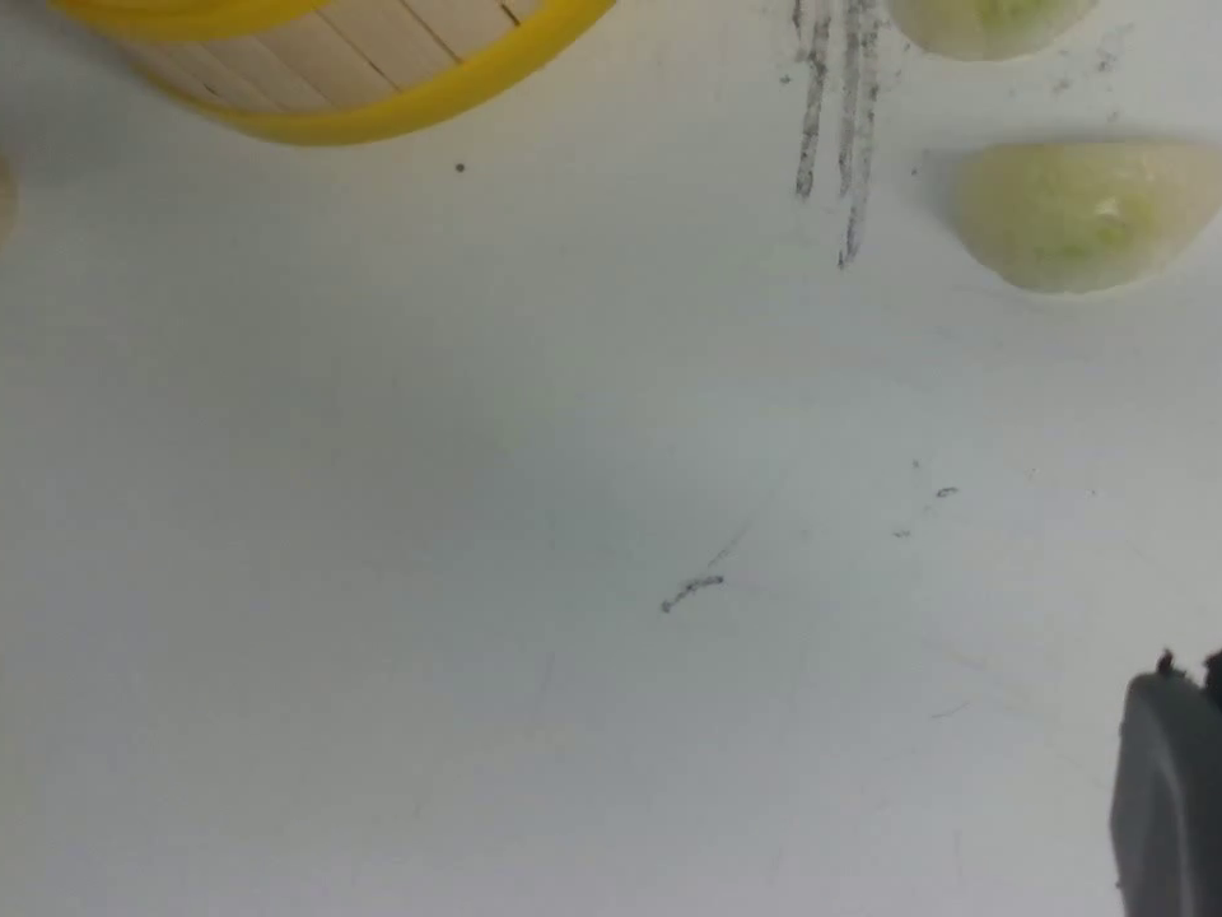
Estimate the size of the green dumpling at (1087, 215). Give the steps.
Real size ≈ 5.3 cm
Edge pixels: (950, 220), (1219, 211)
Size in the image = sqrt((1219 - 950)^2 + (220 - 211)^2) = 269 px
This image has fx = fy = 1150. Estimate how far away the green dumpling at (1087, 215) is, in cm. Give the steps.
Distance from the camera = focal length * real size / size in the image = 1150 * 5.3 / 269 = 22.7 cm
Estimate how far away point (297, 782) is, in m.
0.28
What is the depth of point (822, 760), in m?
0.24
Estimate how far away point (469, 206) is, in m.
0.30
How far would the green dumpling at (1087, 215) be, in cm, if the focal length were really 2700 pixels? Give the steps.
Distance from the camera = focal length * real size / size in the image = 2700 * 5.3 / 269 = 53.2 cm
